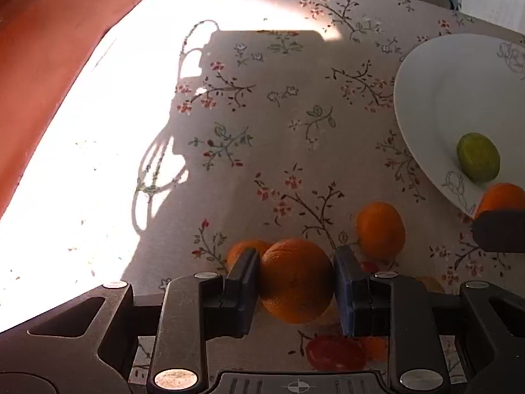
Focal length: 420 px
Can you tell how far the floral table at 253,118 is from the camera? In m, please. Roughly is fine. I'd estimate 0.30 meters.
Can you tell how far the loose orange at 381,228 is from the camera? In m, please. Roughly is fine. I'd estimate 0.23 meters.
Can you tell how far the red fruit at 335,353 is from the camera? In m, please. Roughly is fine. I'd estimate 0.19 meters.
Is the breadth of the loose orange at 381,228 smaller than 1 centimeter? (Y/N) N.
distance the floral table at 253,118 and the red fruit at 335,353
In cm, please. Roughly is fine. Best guess: 17 centimeters.
